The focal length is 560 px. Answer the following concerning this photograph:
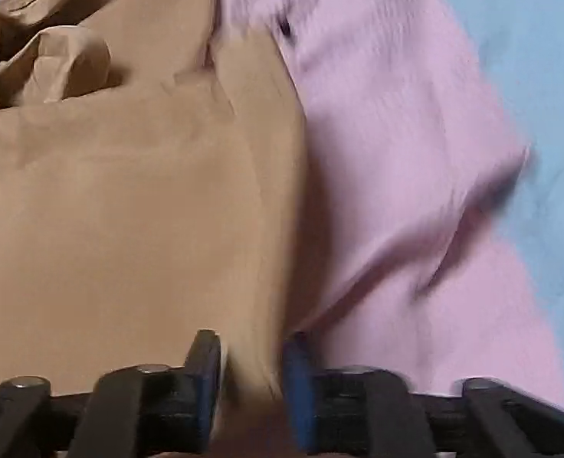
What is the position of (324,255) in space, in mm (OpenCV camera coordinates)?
(16, 10, 223)

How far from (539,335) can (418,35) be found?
17.8 centimetres

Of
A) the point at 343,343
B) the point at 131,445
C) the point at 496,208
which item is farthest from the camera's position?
the point at 496,208

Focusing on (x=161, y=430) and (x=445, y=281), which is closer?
(x=161, y=430)

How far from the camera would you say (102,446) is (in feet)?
0.227

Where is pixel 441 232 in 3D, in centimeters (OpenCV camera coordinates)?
(6.5, 0.2, 22.9)

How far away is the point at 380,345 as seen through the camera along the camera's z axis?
20.7 centimetres

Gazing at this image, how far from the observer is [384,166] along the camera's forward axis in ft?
0.841

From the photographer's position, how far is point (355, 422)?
0.295 ft

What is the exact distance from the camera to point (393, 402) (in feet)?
0.286

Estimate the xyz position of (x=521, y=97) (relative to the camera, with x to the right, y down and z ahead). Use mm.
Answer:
(127, -68, 280)

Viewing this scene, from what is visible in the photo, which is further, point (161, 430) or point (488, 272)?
point (488, 272)

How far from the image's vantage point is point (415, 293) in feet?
0.736

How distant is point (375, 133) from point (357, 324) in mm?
104

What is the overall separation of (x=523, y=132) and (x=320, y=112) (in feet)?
0.339

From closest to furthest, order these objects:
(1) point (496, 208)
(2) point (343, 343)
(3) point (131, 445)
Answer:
(3) point (131, 445)
(2) point (343, 343)
(1) point (496, 208)

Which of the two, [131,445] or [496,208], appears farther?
[496,208]

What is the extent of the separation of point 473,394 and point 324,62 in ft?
0.798

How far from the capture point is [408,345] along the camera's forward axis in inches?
8.40

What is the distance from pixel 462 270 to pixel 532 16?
0.599 ft

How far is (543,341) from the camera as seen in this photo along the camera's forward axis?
0.218 m

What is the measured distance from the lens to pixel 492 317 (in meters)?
0.225

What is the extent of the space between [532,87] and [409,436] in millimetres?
260
